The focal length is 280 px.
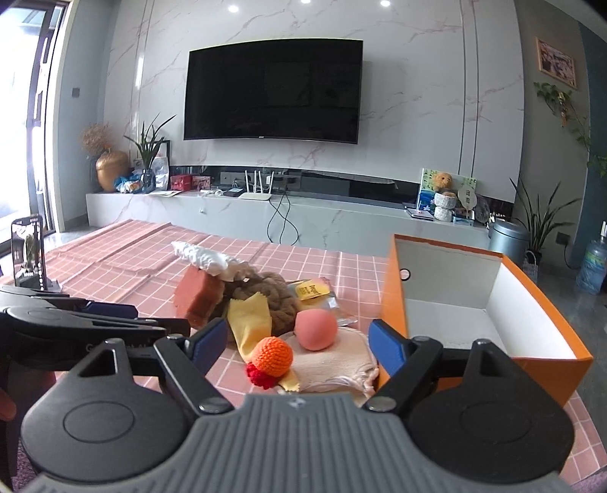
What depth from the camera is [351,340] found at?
338 mm

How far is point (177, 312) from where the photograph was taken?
13.60 inches

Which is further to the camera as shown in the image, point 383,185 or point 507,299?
point 383,185

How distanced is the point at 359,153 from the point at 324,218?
0.488m

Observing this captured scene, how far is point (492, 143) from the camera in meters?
1.425

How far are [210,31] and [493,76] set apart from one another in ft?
6.520

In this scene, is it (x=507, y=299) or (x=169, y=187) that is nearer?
(x=507, y=299)

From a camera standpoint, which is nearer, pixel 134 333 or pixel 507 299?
pixel 134 333

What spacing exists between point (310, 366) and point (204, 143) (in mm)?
1934

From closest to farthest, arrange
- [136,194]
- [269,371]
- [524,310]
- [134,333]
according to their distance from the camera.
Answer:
[134,333]
[269,371]
[524,310]
[136,194]

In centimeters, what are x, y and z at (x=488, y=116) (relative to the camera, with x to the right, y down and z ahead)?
(121.2, -88.8, 136.8)

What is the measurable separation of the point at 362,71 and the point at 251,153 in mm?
900

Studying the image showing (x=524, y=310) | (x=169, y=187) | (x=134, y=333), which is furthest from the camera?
(x=169, y=187)

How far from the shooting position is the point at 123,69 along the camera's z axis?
173.2 cm

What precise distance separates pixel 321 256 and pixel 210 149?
158.8cm

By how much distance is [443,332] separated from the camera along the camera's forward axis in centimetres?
38.1

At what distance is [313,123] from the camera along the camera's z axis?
1567 millimetres

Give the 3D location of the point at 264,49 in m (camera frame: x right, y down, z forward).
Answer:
(-0.221, -1.289, 1.441)

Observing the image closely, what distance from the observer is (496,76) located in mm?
1241

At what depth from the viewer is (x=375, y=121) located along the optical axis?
5.155 ft

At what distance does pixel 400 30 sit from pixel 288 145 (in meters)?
1.104

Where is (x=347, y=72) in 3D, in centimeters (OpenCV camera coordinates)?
(27.9, -106.9, 140.6)

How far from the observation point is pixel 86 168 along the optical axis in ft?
6.515
